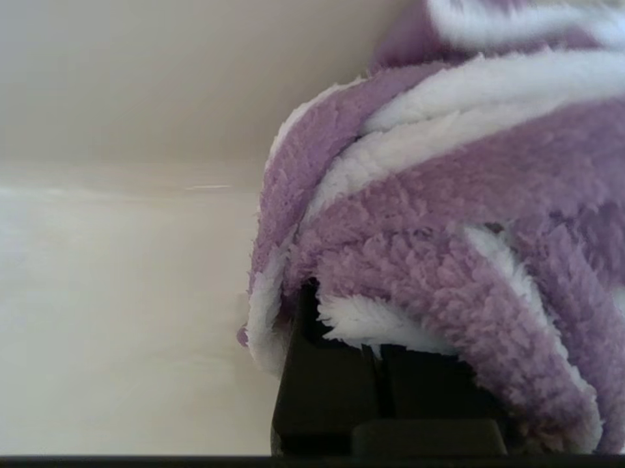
> the depth at the spot at (155, 315)?
7.3 inches
> the depth at the spot at (138, 339)?
7.2 inches
> the depth at the spot at (4, 350)?
7.2 inches
